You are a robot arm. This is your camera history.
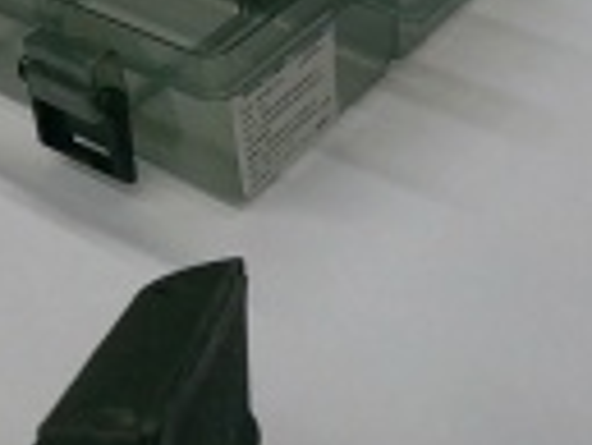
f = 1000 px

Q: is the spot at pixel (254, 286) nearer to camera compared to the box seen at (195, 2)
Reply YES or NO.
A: YES
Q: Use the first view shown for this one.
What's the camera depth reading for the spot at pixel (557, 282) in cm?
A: About 20.6 cm.
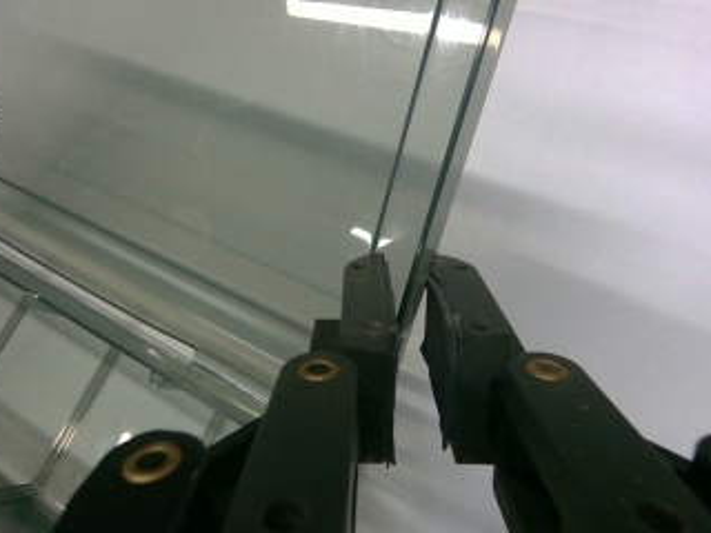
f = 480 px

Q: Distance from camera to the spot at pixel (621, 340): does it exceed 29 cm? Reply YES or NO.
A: NO
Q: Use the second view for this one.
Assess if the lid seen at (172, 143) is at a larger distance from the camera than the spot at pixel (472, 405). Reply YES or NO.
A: YES
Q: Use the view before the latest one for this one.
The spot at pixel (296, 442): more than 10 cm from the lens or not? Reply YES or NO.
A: YES
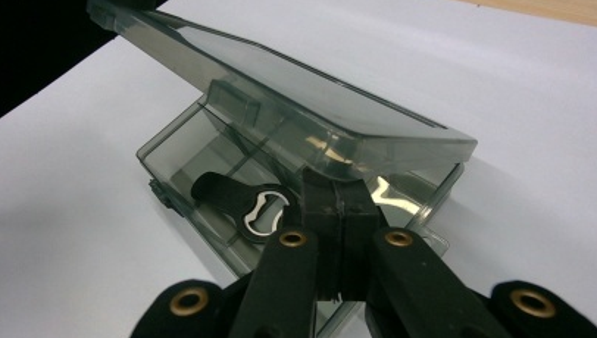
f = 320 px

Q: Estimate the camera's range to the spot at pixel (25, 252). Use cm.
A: I'd estimate 28.3 cm.
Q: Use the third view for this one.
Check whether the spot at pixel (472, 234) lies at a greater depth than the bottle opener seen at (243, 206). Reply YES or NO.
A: NO
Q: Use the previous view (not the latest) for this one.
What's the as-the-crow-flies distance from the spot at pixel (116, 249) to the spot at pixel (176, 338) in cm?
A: Just about 9.5 cm.
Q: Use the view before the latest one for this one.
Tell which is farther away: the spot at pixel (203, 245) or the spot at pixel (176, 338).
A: I'd go with the spot at pixel (203, 245).
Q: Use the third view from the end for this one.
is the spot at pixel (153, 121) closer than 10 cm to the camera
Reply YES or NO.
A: NO
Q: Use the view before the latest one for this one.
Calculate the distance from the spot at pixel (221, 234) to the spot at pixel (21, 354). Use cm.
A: Estimated: 8.9 cm.
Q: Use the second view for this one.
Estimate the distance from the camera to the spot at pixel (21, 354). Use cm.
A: About 18.0 cm.
